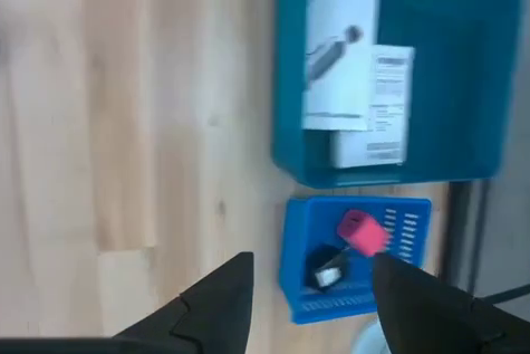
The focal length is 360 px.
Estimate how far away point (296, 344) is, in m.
0.39
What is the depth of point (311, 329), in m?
0.40
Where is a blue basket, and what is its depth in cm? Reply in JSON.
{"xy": [335, 300], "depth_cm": 35.7}
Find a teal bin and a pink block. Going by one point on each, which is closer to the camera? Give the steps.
Teal bin: pixel (461, 34), depth ≈ 41.1 cm
Pink block: pixel (362, 230), depth ≈ 36.1 cm
Comparison: 36.1 < 41.1
Answer: pink block
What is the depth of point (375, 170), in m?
0.37
